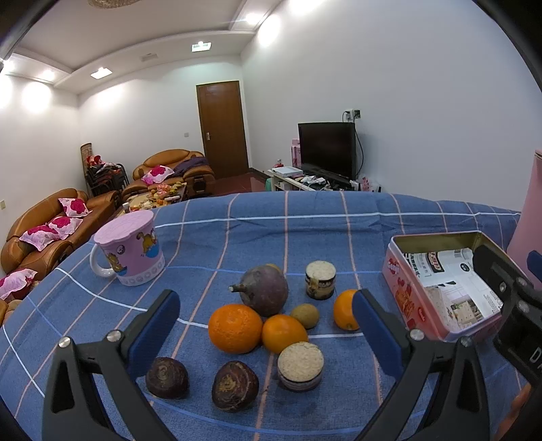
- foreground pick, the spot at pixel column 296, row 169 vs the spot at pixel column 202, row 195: the spot at pixel column 296, row 169
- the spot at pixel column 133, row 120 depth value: 3.08m
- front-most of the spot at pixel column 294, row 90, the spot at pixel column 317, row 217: the spot at pixel column 317, row 217
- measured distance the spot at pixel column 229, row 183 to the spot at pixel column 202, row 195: 0.82m
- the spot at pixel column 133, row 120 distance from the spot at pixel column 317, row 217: 4.44m
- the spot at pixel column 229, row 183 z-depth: 3.87m
